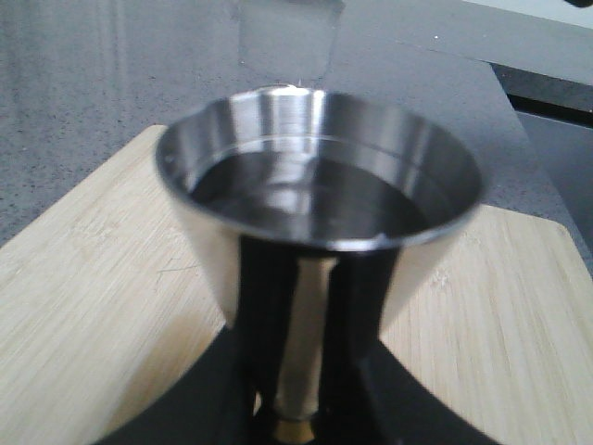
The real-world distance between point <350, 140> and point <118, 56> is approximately 43 cm.
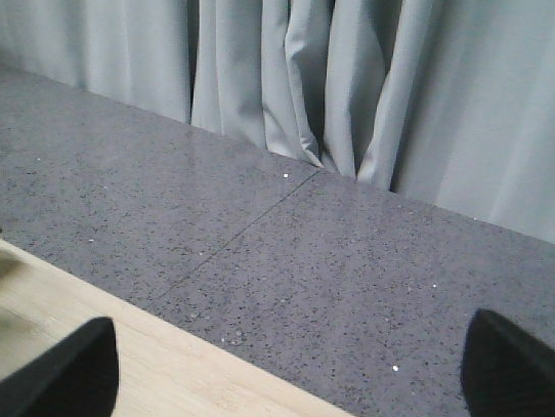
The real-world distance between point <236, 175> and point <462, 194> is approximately 26 cm.
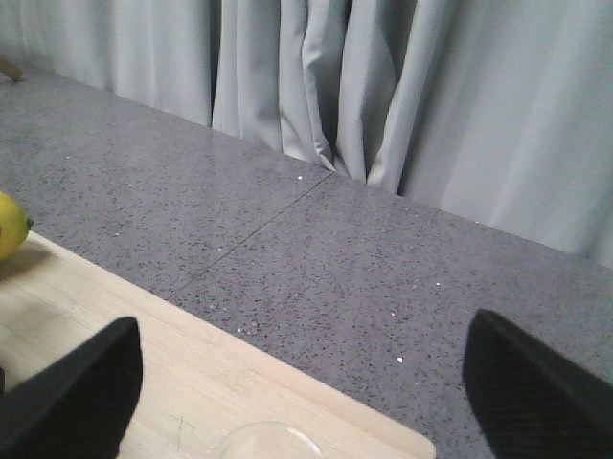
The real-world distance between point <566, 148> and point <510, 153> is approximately 5 cm.
